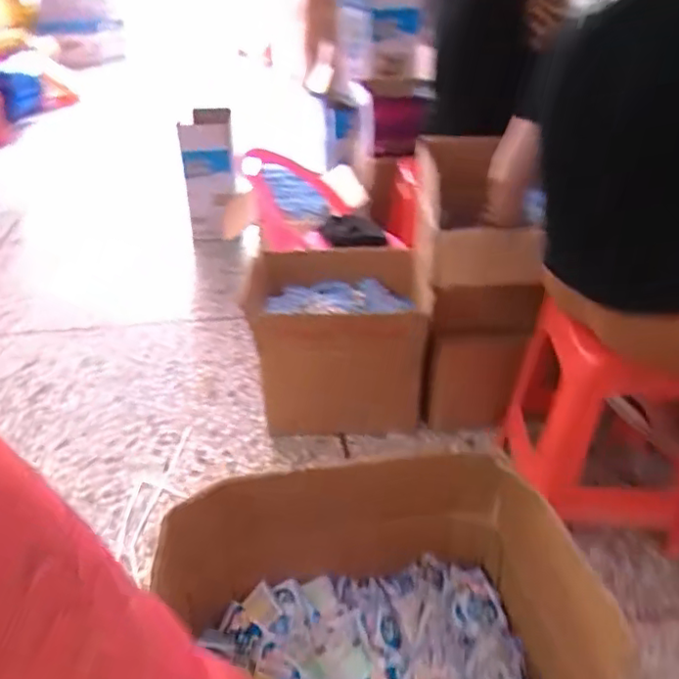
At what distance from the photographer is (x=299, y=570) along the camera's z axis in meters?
1.066

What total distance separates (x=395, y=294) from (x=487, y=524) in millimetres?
724

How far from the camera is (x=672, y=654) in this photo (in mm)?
1111

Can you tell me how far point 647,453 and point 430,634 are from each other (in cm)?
66.3

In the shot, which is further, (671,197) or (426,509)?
(671,197)

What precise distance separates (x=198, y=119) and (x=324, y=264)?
37.28 inches

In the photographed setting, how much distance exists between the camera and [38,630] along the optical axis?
161mm

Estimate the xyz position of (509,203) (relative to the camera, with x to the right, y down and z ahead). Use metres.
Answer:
(0.383, -0.308, 1.367)

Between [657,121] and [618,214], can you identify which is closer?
[657,121]

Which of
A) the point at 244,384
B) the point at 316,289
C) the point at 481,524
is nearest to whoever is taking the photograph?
the point at 481,524

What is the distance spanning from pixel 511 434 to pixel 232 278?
1.136m

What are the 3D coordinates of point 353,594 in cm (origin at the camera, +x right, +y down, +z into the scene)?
(2.4, 43.2, 102.7)

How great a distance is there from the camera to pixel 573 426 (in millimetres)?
1424

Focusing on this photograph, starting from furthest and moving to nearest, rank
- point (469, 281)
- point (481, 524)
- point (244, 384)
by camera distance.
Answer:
point (244, 384)
point (469, 281)
point (481, 524)

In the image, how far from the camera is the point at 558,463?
1.471 m

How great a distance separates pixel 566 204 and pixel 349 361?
0.571 metres

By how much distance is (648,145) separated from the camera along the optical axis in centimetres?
108.4

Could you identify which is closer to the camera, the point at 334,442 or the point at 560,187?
the point at 560,187

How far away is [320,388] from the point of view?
4.745 feet

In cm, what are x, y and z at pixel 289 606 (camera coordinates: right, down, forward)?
(-8.2, 43.3, 98.4)

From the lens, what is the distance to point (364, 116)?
2.025 m

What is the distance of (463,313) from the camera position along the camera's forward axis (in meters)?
1.436

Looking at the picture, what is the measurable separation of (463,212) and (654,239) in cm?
44.2
